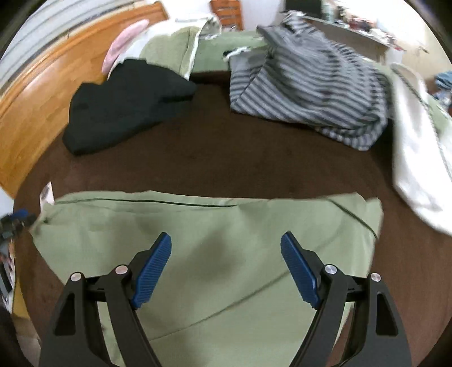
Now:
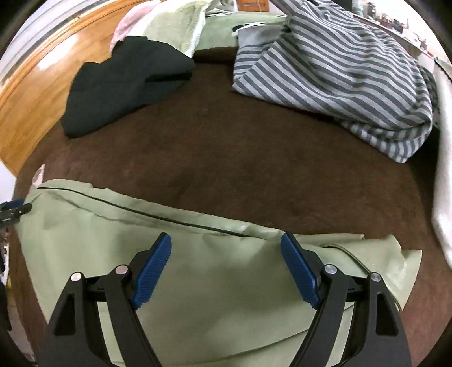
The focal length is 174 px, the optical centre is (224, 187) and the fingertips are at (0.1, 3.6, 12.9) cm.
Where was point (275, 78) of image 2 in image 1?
[263, 99]
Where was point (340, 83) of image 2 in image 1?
[313, 100]
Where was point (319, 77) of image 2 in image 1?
[297, 96]
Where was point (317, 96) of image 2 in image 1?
[296, 111]
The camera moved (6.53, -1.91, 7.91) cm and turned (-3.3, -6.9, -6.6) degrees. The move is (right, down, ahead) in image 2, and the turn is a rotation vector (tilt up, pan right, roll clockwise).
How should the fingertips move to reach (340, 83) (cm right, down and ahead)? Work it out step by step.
In image 1: (313, 100)
Lens distortion: too large to triangulate
Depth ≈ 17.9 cm
Right of the camera ≈ 17.2 cm
Down from the camera ≈ -15.4 cm
Offset = (right, down, depth) − fingertips = (17.2, -15.4, 17.9) − (0.1, 3.6, 12.9) = (17.1, -19.0, 5.0) cm
Would closing now pinch that exact spot? no
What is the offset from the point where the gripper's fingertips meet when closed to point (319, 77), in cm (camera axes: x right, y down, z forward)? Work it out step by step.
In image 1: (297, 96)
Lens distortion: too large to triangulate
Depth ≈ 20.1 cm
Right of the camera ≈ 14.8 cm
Down from the camera ≈ -17.2 cm
Offset = (right, down, depth) − fingertips = (14.8, -17.2, 20.1) − (0.1, 3.6, 12.9) = (14.7, -20.8, 7.2) cm
Would closing now pinch that exact spot? no
